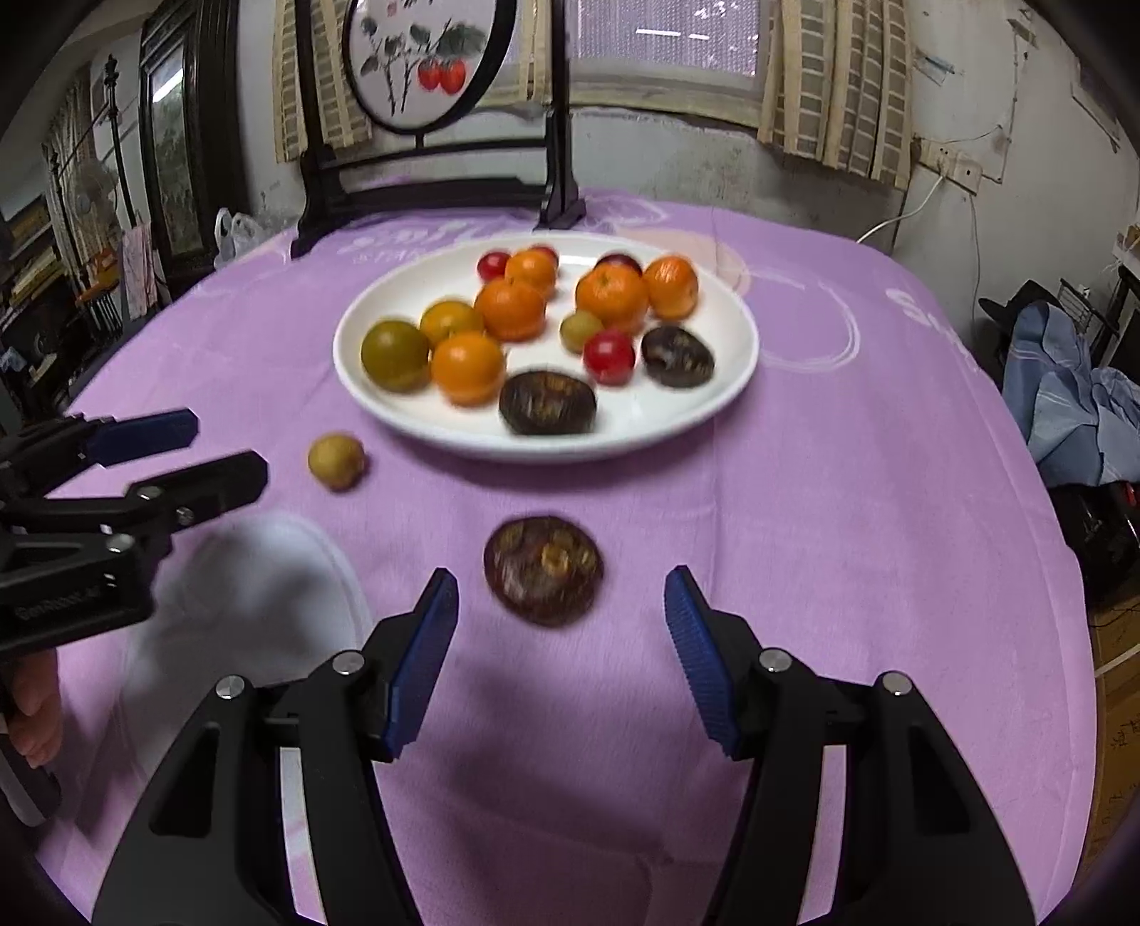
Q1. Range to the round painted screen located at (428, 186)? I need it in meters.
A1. 0.427 m.

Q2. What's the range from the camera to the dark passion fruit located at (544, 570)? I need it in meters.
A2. 0.147 m.

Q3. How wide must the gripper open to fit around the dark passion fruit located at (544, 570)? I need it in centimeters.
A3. 4.3 cm.

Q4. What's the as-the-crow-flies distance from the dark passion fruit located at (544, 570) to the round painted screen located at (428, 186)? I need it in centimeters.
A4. 48.8 cm.

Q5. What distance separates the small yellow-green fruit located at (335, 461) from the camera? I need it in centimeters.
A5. 18.2 cm.

